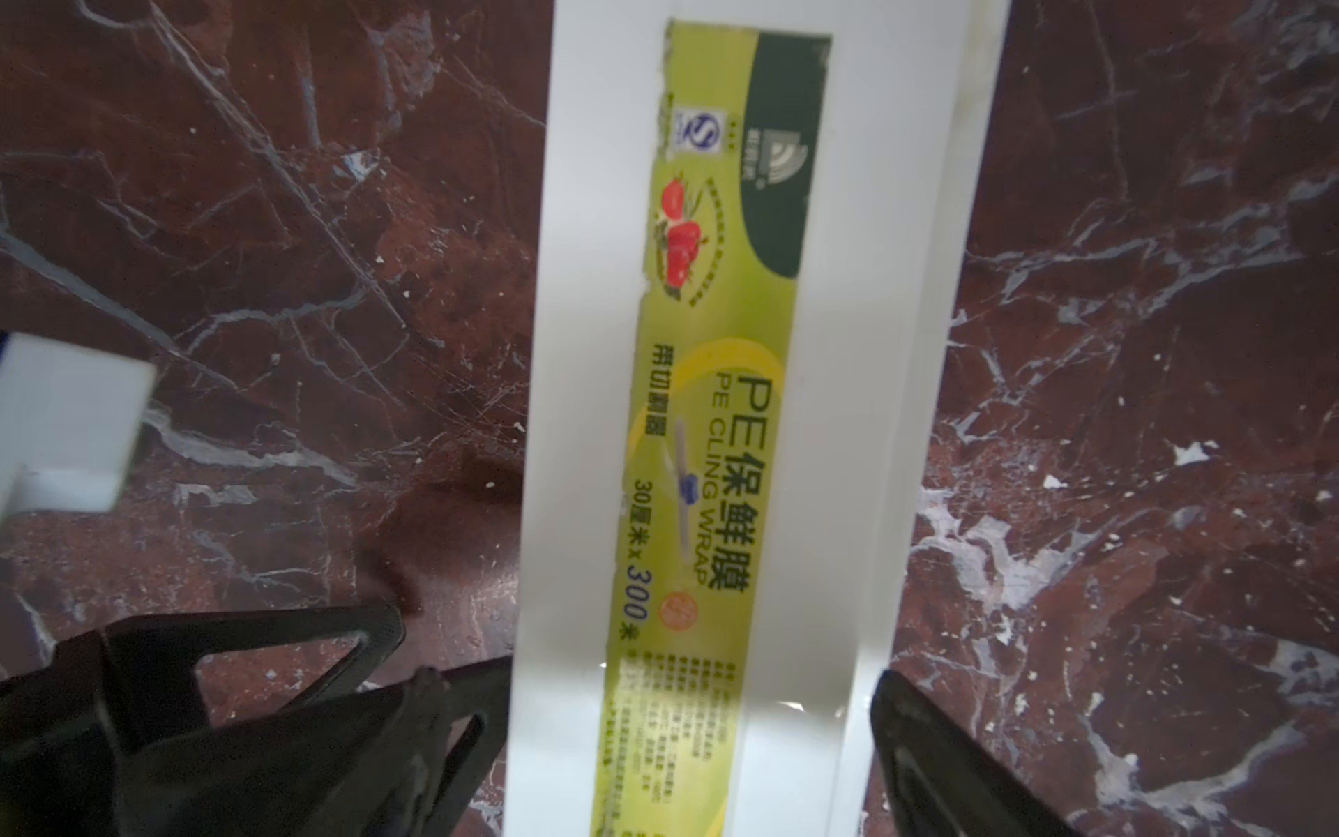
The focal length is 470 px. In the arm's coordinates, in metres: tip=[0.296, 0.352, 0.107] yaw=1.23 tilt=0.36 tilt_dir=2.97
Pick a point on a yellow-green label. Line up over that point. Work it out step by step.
Yellow-green label: at (732, 172)
Where the gripper would land: (658, 676)
Offset right in the picture ≈ 0.013 m
Offset up in the picture ≈ 0.093 m
Picture right, in the arm's axes = (cos(yaw), sin(yaw)) = (cos(1.23), sin(1.23)) = (0.334, 0.942)
Picture up, in the arm's axes = (-sin(yaw), cos(yaw)) = (-0.942, 0.334)
Move = offset right × picture right + offset up × picture up = 0.013 × (0.334, 0.942) + 0.093 × (-0.942, 0.334) = (-0.083, 0.043) m
Goal = tip + move = (0.296, 0.352) + (-0.083, 0.043) = (0.213, 0.395) m
Distance to move = √((-0.083)² + 0.043²) = 0.093 m
Lined up before the move (within 0.02 m)? 0.093 ≥ 0.02, so no
